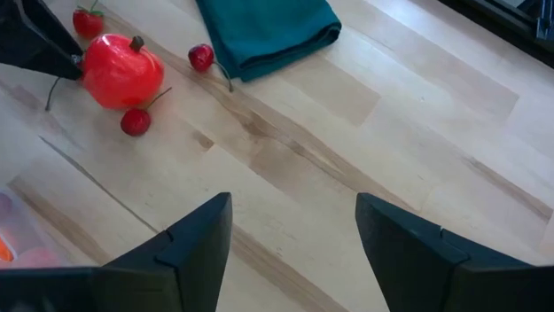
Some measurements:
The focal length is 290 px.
Q1. What is the depth value of point [423, 248]?
A1. 6.9 centimeters.

Q2. In this photo, does point [318, 218] lie less than 12 centimeters from the point the shot was taken from? Answer yes or no.
A2. No.

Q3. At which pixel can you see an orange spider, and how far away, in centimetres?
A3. The camera can't see the orange spider from here.

Q4. What's the depth of the teal cloth in this frame?
A4. 27.5 centimeters.

